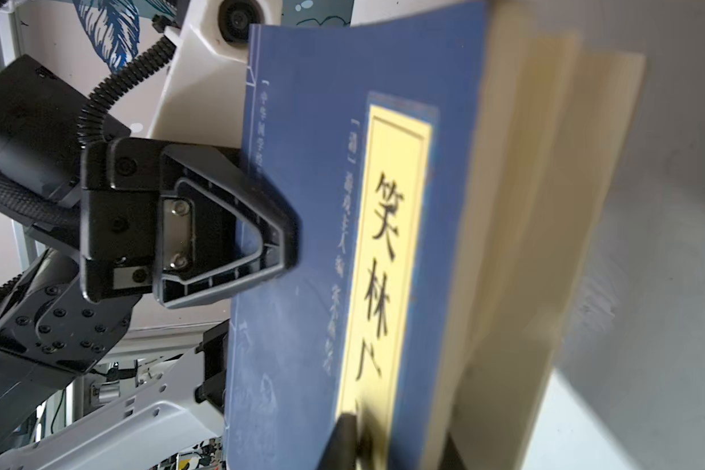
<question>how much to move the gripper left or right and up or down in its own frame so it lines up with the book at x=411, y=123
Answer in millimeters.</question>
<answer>6 right, then 68 up</answer>
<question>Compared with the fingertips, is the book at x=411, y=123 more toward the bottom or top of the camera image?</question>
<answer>top</answer>
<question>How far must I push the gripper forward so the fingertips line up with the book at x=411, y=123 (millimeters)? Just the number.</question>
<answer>13</answer>
